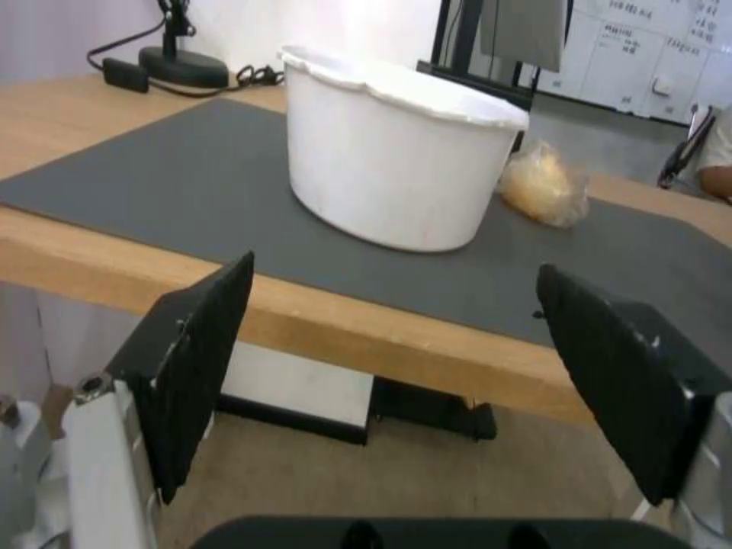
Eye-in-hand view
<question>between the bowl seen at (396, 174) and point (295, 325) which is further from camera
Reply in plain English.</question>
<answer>the bowl seen at (396, 174)</answer>
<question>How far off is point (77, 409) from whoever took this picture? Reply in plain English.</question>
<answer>It's 7.1 cm away.</answer>
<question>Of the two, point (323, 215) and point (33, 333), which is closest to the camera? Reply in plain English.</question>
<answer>It's point (323, 215).</answer>
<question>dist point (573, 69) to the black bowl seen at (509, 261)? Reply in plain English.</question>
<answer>I don't see a black bowl.</answer>
